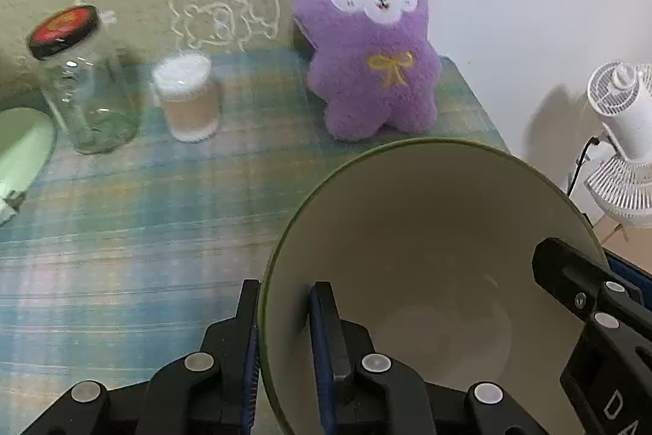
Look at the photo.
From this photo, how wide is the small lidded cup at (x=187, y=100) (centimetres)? Approximately 5.6 cm
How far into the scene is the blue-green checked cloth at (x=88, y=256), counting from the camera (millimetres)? Approximately 284 mm
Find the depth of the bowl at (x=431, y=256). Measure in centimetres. Approximately 14.5 cm
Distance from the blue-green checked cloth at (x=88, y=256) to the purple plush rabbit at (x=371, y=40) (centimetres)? Approximately 31.0 cm
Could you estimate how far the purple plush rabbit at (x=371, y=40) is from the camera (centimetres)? Approximately 29.9 cm
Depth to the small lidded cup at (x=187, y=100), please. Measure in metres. Approximately 0.314 m
